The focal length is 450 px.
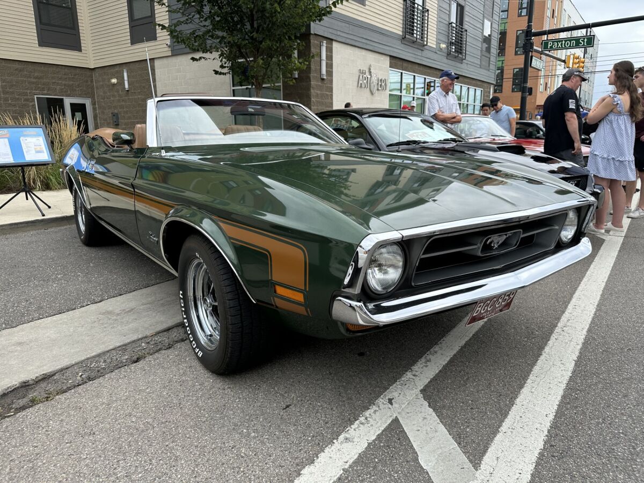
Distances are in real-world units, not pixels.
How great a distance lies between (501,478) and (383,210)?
1.10m

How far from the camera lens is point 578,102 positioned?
567cm

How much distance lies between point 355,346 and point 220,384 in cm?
82

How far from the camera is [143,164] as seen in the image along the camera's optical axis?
289 cm

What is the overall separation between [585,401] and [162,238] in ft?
7.69

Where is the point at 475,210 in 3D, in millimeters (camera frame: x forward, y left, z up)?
(1999, -677, 138)

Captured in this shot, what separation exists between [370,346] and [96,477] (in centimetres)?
153

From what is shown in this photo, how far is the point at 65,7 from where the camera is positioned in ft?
48.8

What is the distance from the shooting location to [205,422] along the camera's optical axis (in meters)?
2.02

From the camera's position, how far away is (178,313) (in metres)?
3.20

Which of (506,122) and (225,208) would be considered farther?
(506,122)

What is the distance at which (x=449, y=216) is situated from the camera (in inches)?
74.4

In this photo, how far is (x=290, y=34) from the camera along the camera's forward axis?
7.79m

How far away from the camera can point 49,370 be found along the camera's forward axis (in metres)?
2.45

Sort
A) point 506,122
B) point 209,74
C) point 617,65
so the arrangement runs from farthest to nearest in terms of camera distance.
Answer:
point 209,74, point 506,122, point 617,65

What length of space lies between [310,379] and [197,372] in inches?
24.1

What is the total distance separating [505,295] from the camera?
2.22 meters

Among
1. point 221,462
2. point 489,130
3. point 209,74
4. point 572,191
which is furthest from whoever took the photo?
point 209,74

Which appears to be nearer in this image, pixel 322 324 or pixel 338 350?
pixel 322 324

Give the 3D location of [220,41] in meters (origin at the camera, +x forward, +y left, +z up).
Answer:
(8.20, 1.83, 3.62)

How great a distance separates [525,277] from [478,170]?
825 millimetres

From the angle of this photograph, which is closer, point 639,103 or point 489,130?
point 639,103

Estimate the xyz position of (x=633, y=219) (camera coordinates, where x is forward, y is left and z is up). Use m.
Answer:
(6.45, -4.43, 0.32)
